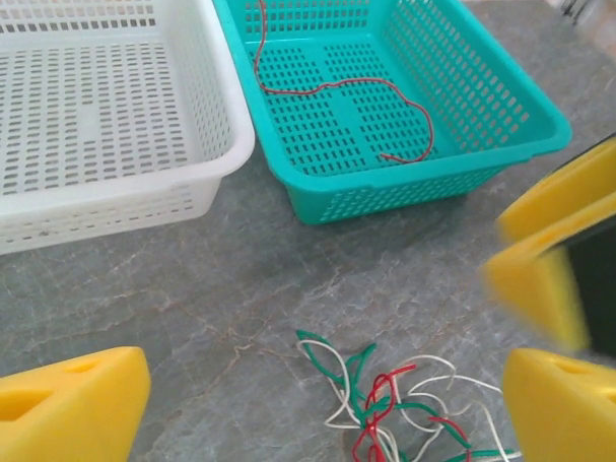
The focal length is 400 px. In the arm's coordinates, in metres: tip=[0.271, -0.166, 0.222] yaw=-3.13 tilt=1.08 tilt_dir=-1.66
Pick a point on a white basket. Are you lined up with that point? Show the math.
White basket: at (125, 119)
Spot straight below the gripper: (270, 453)
Gap right in the picture ≈ -0.170 m
Gap up in the picture ≈ 0.288 m
Picture right, in the arm's axes = (cos(yaw), sin(yaw)) = (cos(-3.13), sin(-3.13)) = (-1.000, -0.012)
Picture up, in the arm's axes = (-sin(yaw), cos(yaw)) = (0.012, -1.000)
Move = gap right × picture right + gap up × picture up = -0.170 × (-1.000, -0.012) + 0.288 × (0.012, -1.000) = (0.173, -0.286) m
New position = tip + move = (0.271, -0.166) + (0.173, -0.286) = (0.444, -0.452) m
Distance to move = √(0.173² + (-0.286)²) = 0.334 m
Lined up (within 0.02 m)? 0.334 ≥ 0.02, so no
